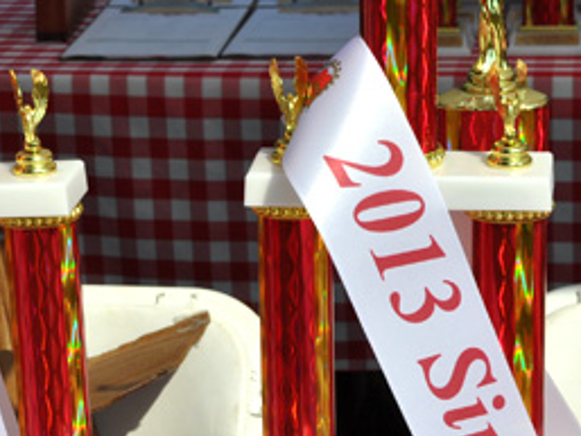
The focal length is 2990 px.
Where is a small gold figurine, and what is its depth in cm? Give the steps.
Position in the image: (290, 102)
Endpoints: (281, 163), (297, 57)
Apparent size = sqrt((297 - 281)^2 + (163 - 57)^2) = 107 px
Actual size ≈ 7.8 cm
Depth = focal length * actual size / apparent size = 2990 * 7.8 / 107 = 218.0 cm
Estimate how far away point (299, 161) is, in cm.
212.4
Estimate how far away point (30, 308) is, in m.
2.227
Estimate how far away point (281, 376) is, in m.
2.208
